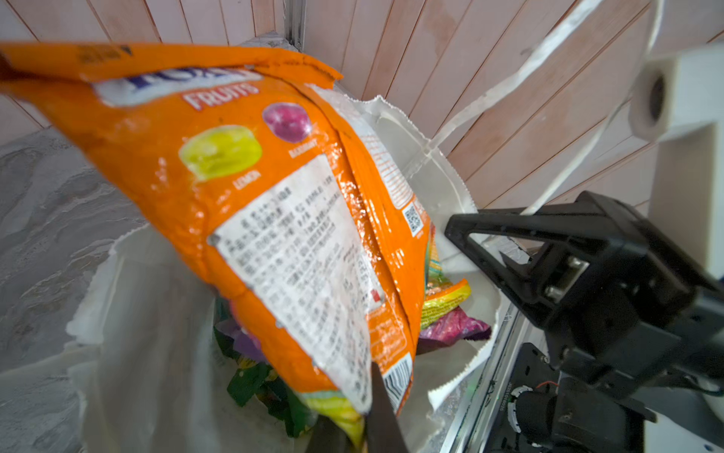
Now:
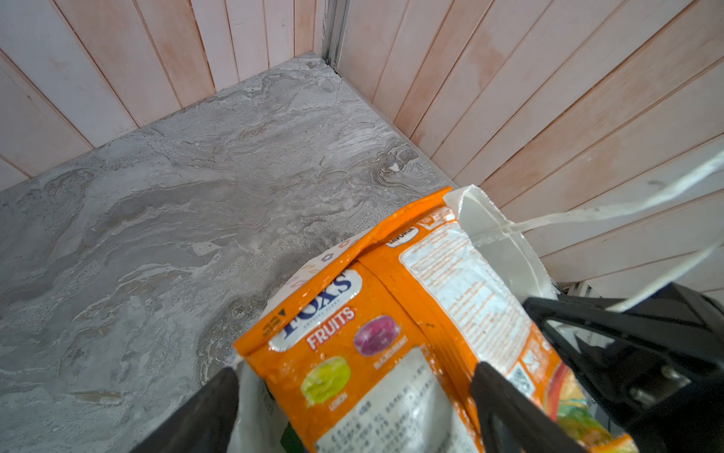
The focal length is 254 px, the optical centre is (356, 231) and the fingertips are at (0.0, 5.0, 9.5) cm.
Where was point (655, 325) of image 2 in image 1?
[559, 218]
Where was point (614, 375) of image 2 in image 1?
[528, 280]
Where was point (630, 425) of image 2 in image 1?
[546, 324]
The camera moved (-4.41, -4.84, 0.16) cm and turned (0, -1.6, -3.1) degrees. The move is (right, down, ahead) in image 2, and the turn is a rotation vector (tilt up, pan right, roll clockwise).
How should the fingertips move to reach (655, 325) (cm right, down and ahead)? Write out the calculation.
Match in image 1: (559, 218)
Lens distortion: small
Without the rotation = (559, 218) rotated by (0, 1.6, 3.1) degrees = (571, 229)
Parallax in y = 229 − 325 = -96 px
Pixels from centre = 229 − 231 = -2 px
Depth = (focal length × move down − pixels from centre × move ahead) ÷ parallax = (254 × (-4.84) − (-2) × 0.16) ÷ (-96) = (-1229.36 − (-0.32)) ÷ (-96) = -1229.04 ÷ (-96) = 12.8 cm
Right of the camera ≈ 15.2 cm
Down from the camera ≈ 4.4 cm
Offset = (right, down, depth) − fingertips = (15.2, 4.4, 12.8) − (0.0, 5.0, 9.5) = (15.2, -0.6, 3.3) cm
Between the fingers? no
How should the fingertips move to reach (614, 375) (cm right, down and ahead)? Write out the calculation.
Match in image 1: (528, 280)
Lens distortion: small
Without the rotation = (528, 280) rotated by (0, 1.6, 3.1) degrees = (536, 291)
Parallax in y = 291 − 375 = -84 px
Pixels from centre = 291 − 231 = 60 px
Depth = (focal length × move down − pixels from centre × move ahead) ÷ parallax = (254 × (-4.84) − 60 × 0.16) ÷ (-84) = (-1229.36 − 9.6) ÷ (-84) = -1238.96 ÷ (-84) = 14.7 cm
Right of the camera ≈ 15.1 cm
Down from the camera ≈ 7.7 cm
Offset = (right, down, depth) − fingertips = (15.1, 7.7, 14.7) − (0.0, 5.0, 9.5) = (15.1, 2.7, 5.2) cm
Between the fingers? no
